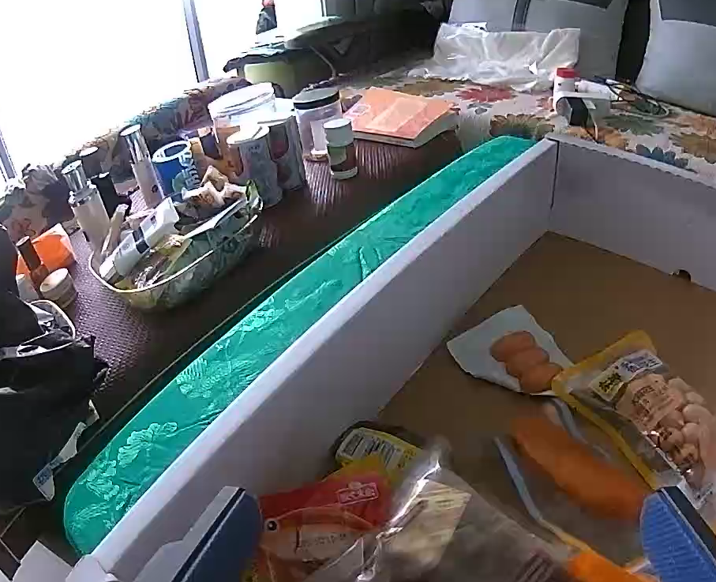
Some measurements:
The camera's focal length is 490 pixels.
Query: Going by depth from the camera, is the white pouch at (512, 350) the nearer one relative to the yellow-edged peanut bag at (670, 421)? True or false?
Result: False
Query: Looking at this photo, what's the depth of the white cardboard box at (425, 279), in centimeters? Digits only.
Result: 32
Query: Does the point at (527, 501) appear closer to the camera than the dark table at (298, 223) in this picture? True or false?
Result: True
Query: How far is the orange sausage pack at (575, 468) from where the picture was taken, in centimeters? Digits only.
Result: 24
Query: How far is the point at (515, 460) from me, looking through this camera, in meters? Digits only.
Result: 0.26
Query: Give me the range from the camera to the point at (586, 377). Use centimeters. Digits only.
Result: 30
